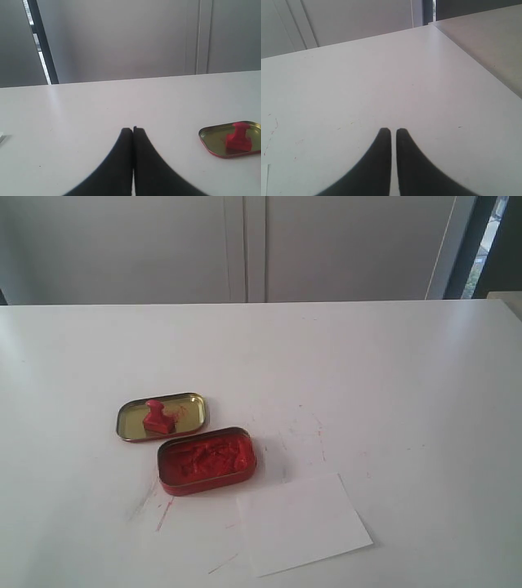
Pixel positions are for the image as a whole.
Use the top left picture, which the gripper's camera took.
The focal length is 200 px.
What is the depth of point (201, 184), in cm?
31.2
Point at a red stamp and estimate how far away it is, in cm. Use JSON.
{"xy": [238, 137], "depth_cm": 36.7}
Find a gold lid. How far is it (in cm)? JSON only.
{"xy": [212, 141], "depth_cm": 39.8}
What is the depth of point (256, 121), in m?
0.449
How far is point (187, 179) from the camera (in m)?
0.323
